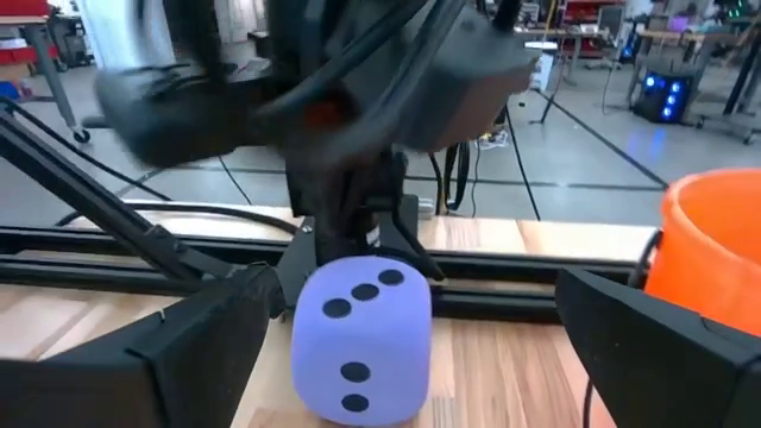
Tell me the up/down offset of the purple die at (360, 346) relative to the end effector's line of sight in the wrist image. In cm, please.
down 8.6cm
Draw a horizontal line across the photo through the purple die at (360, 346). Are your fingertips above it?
yes
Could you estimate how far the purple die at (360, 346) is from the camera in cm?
21.1cm
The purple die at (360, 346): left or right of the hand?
left
